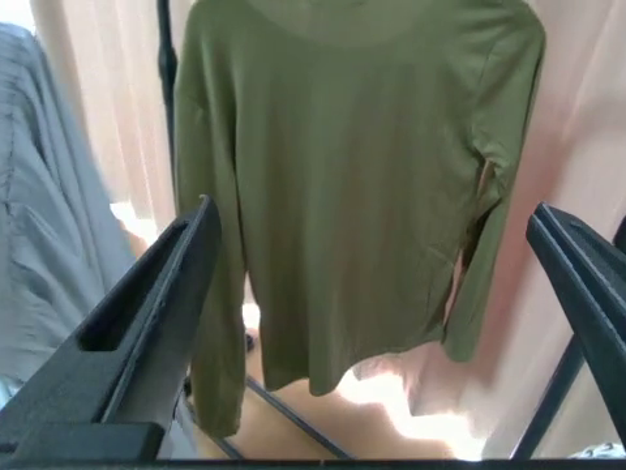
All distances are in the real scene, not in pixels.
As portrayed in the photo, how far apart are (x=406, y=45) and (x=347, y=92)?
91mm

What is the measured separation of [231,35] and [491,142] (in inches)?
13.39

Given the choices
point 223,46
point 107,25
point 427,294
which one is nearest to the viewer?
point 223,46

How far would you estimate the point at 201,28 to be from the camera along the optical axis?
0.457 meters

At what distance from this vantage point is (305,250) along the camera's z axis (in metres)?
0.635

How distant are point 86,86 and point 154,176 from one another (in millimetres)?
313

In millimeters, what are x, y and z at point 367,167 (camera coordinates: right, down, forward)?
(76, -94, 588)

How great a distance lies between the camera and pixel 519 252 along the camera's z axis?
769 mm

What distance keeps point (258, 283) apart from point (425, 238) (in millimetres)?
261

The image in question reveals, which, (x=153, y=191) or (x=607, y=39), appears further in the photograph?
(x=153, y=191)

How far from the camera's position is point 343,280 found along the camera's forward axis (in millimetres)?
673

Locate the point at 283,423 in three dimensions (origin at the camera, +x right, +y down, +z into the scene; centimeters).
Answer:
(-6.8, 44.4, 100.3)

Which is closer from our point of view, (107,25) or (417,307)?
(417,307)

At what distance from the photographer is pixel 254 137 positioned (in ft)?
1.739

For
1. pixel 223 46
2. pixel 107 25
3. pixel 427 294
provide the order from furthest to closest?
pixel 107 25, pixel 427 294, pixel 223 46

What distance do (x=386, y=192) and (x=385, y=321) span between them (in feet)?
0.756

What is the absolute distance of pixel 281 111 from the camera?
51.8 cm

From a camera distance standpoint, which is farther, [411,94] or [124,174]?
[124,174]

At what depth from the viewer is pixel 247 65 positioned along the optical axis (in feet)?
1.590

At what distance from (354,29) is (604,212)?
1.665ft

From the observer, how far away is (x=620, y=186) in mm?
628

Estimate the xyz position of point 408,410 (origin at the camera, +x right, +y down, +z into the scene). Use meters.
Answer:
(0.233, 0.427, 1.012)

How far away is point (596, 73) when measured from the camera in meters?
0.583
